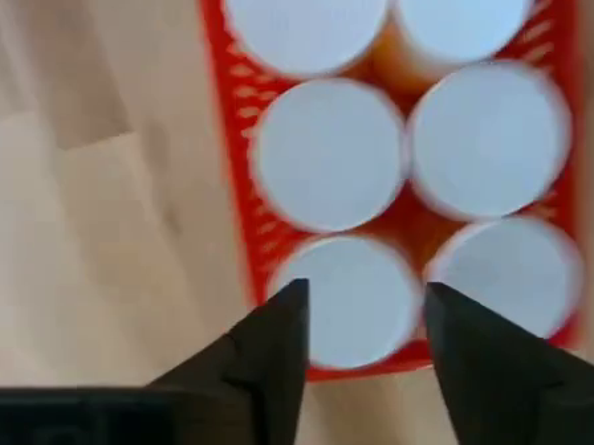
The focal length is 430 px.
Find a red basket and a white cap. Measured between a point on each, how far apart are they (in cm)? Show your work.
Red basket: at (545, 45), depth ≈ 13.8 cm
White cap: at (329, 159), depth ≈ 12.5 cm
Difference across the image ≈ 8.0 cm
Depth difference = 13.8 - 12.5 = 1.3 cm
Total distance = √(difference across the image² + depth difference²) = √(8.0² + 1.3²) = 8.1 cm
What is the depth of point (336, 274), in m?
0.132
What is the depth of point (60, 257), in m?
0.208
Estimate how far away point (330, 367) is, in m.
0.139
